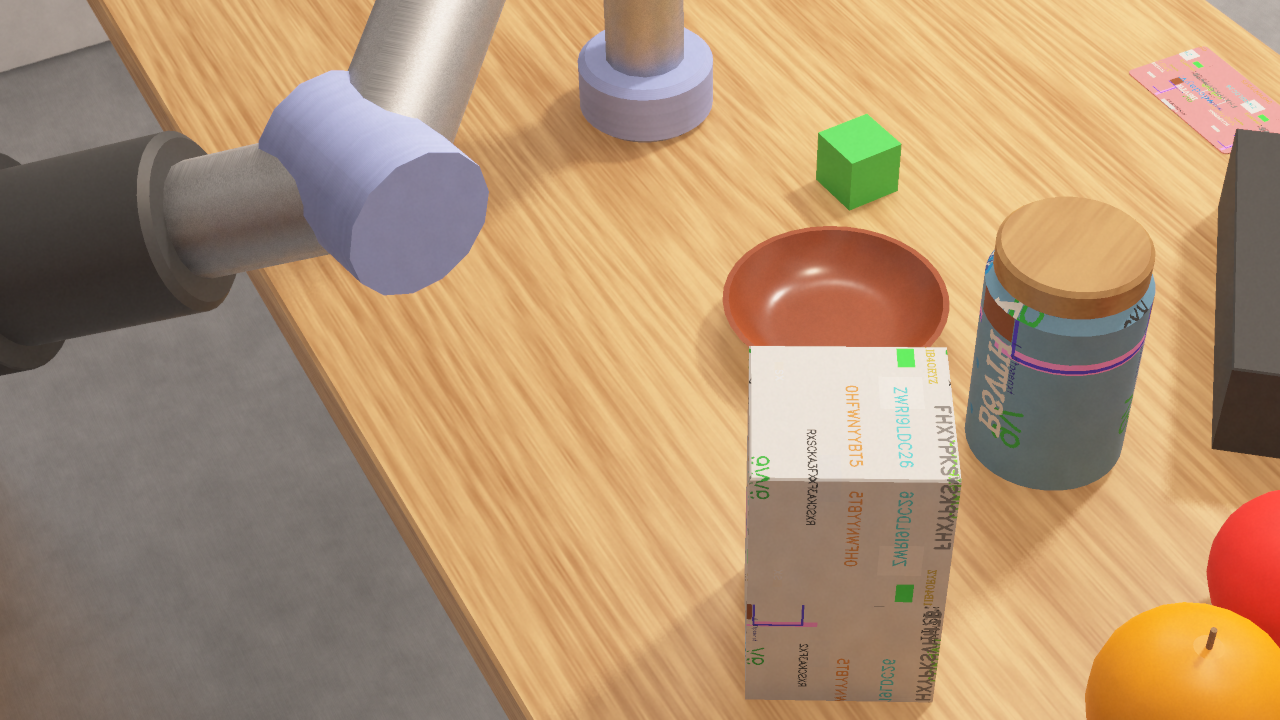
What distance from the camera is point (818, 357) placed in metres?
0.738

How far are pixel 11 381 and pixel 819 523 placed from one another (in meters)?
1.784

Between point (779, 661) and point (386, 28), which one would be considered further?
point (779, 661)

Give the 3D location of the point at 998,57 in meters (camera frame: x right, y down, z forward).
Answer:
(0.204, -0.172, 1.102)

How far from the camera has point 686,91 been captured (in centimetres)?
103.4

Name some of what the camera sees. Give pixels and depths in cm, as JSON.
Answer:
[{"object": "card", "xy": [1209, 96], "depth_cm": 106.9}, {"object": "box", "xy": [848, 521], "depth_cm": 70.7}]

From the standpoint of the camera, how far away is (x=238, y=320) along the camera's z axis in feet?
7.761

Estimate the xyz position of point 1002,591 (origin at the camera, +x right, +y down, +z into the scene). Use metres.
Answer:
(0.154, 0.098, 0.822)

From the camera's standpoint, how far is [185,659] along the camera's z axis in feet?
6.539

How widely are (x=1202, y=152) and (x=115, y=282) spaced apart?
60.8 centimetres

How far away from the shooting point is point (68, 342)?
7.692 ft

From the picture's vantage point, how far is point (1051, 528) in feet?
2.778

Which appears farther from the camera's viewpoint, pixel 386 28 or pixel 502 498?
pixel 502 498

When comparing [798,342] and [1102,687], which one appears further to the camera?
[798,342]

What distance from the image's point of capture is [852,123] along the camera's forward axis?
101.0 cm

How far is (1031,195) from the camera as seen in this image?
3.321ft

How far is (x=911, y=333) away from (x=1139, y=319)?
0.151 meters
